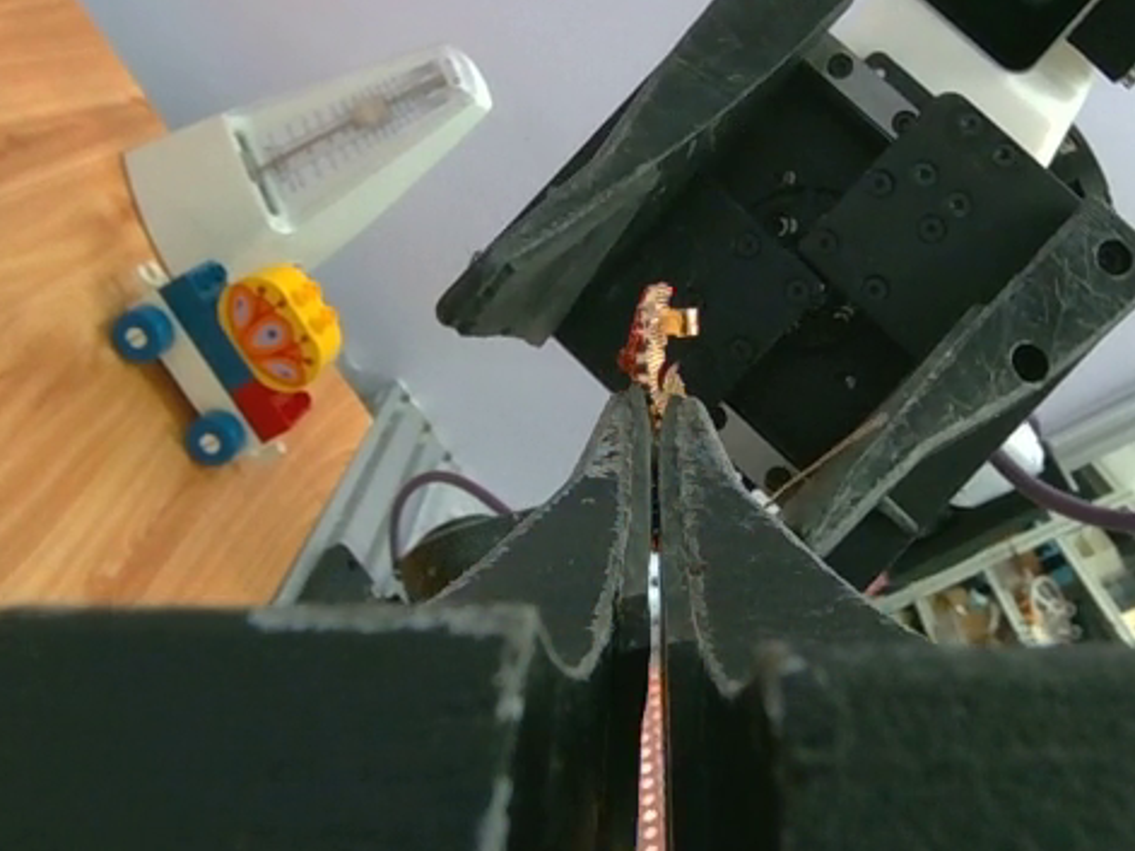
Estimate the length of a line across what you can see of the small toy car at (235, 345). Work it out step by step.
Real size ≈ 9.4 cm
Opposite edges: (185, 272), (291, 425)
Size in pixels = √((291 − 185)² + (425 − 272)²) = 186 px
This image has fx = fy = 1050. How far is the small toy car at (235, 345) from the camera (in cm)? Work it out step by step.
Depth = focal length × real size ÷ size in pixels = 1050 × 9.4 ÷ 186 = 53.1 cm
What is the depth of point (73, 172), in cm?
55.2
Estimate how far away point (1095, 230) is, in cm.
21.4
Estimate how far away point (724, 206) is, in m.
0.23
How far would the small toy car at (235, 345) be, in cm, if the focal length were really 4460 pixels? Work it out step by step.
Depth = focal length × real size ÷ size in pixels = 4460 × 9.4 ÷ 186 = 225.4 cm
